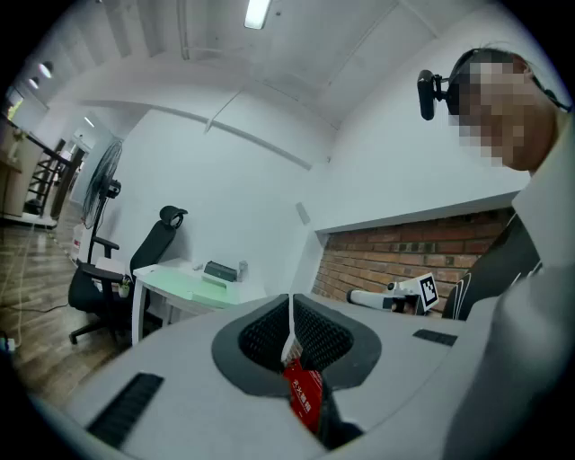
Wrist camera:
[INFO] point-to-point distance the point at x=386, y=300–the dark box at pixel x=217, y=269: 107.7 cm
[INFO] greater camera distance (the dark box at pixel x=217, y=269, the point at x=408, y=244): the dark box at pixel x=217, y=269
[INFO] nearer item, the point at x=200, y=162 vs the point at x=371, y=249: the point at x=371, y=249
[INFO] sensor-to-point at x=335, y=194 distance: 113.4 cm
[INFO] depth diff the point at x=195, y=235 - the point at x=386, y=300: 86.9 cm
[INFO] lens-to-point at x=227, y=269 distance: 105.4 cm
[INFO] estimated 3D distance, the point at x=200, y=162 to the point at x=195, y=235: 72.2 cm
